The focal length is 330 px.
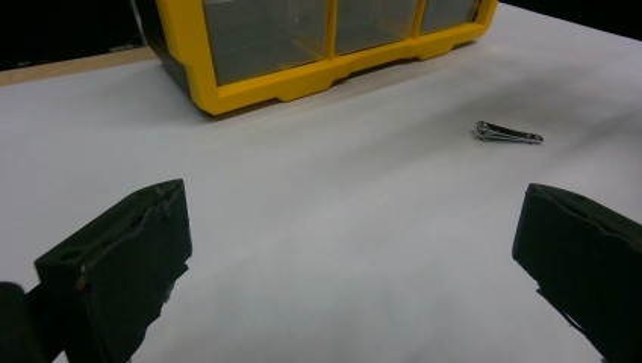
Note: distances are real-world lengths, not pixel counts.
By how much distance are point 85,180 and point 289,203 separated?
0.463 ft

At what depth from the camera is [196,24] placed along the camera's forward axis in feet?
0.739

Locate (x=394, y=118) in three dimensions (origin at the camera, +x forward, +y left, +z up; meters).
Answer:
(0.296, -0.066, 0.057)

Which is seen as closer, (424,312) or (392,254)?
(424,312)

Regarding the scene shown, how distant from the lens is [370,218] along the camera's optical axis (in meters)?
0.209

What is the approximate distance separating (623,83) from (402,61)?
249 millimetres

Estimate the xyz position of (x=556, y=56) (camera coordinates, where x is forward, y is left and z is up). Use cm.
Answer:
(42.2, -30.5, 16.2)

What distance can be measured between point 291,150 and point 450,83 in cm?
20.5

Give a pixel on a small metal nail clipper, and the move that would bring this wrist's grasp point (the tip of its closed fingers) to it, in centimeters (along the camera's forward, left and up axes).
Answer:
[509, 133], offset (15.8, -14.7, 4.7)

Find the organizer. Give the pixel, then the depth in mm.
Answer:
(303,71), 304 mm

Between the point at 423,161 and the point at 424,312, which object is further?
the point at 423,161

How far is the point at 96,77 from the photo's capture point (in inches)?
13.02

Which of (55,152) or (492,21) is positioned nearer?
(55,152)

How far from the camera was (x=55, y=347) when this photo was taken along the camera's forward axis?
0.181 ft

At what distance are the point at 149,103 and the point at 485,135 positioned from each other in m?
0.297

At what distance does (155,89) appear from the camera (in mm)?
317

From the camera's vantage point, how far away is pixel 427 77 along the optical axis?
0.361 meters

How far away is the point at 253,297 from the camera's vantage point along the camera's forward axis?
16.7 cm

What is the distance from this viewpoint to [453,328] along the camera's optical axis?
159mm
